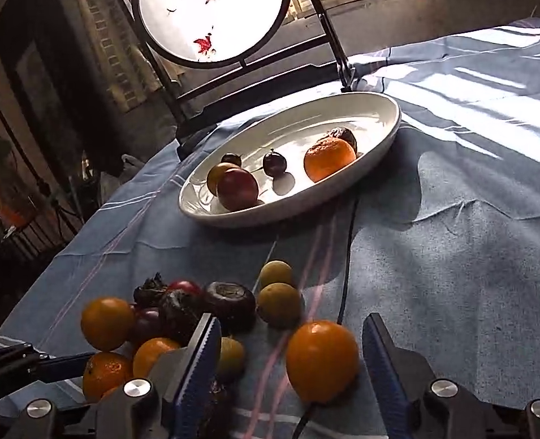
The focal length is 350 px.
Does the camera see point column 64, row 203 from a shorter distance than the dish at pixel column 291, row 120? No
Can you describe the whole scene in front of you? A table covered with a wrinkled blue-grey cloth holds a scatter of round, fruit-like items in orange, dark and olive tones, with more of them in a white dish. Behind the dish is a round white panel with a red mark, held in a black frame. My dark gripper fingers are visible at the bottom, and bright light falls across the cloth on the right.
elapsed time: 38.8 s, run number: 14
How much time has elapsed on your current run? 38.8 s have elapsed.
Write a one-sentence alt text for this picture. A robot gripper reaches over a cloth-covered table with small round fruit-like items and a white dish on it.
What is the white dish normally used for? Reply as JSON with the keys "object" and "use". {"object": "white dish", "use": "holding or serving food"}
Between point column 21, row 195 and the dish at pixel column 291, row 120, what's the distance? I get 264 centimetres.
